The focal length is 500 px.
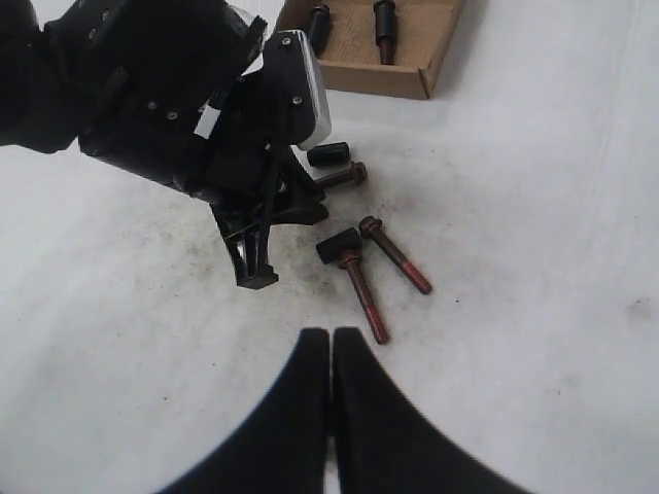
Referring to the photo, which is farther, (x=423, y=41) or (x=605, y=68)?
(x=423, y=41)

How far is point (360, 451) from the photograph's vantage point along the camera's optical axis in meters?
0.070

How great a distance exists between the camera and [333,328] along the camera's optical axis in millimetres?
381

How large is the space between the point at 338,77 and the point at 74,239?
0.999ft

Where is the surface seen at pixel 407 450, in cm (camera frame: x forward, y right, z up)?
(7.0, 1.1, -3.1)

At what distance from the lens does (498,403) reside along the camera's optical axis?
1.065 feet

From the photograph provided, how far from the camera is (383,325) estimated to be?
369mm

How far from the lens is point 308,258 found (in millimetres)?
412

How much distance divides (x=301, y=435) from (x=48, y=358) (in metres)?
0.470

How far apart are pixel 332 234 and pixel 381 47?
0.178m

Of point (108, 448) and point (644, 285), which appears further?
point (108, 448)

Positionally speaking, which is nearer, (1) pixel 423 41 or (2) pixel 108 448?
(2) pixel 108 448

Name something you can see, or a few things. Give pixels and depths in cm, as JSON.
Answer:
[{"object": "cardboard box", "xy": [416, 77], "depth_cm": 40.3}]

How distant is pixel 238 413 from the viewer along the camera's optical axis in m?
0.380

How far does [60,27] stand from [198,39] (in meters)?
0.062

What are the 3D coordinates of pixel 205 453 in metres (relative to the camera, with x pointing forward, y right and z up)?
(0.377, -0.093, -0.170)

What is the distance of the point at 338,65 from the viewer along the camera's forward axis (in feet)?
1.408

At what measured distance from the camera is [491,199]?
379mm
